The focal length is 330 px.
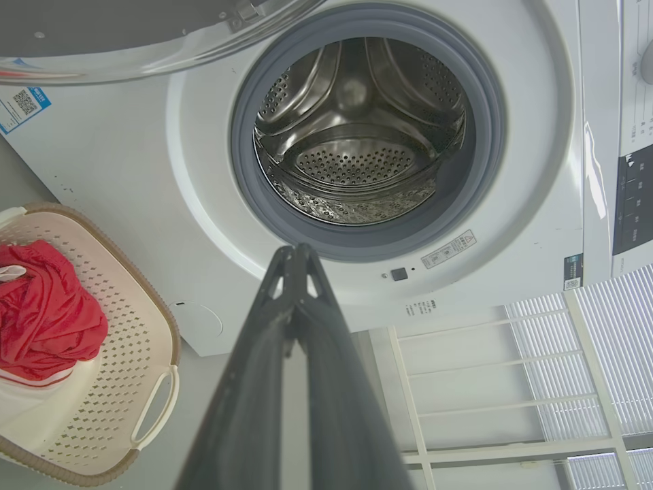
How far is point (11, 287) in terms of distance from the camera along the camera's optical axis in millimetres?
352

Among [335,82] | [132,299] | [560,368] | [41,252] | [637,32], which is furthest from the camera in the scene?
[560,368]

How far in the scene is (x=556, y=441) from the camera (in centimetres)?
163.2

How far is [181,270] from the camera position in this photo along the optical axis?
0.557m

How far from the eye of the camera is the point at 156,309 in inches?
19.34

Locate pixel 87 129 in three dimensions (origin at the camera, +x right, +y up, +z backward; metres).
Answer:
(-0.320, 0.154, -0.415)

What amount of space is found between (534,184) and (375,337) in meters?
1.814

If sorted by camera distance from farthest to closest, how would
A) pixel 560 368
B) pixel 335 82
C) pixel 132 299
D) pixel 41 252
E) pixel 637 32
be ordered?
1. pixel 560 368
2. pixel 335 82
3. pixel 132 299
4. pixel 41 252
5. pixel 637 32

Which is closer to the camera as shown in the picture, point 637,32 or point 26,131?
point 637,32

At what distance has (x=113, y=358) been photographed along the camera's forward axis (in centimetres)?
50.2

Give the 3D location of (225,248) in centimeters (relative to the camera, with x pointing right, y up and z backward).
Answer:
(-16.1, -0.6, -52.3)

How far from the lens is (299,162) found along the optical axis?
0.844 m

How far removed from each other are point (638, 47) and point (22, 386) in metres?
0.802

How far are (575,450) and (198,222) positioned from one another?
1.998 meters

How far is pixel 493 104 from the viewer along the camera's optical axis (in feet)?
1.263

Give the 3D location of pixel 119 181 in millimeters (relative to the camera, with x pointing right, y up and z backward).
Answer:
(-301, 92, -460)

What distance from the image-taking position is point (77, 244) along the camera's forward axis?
42.1cm

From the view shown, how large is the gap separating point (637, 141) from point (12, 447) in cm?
73.4

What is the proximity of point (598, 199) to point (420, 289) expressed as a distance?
0.858 feet

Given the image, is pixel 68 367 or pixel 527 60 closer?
pixel 527 60

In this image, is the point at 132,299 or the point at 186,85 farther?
the point at 132,299

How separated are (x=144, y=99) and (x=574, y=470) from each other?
2227 mm

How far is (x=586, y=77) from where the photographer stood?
0.355 meters
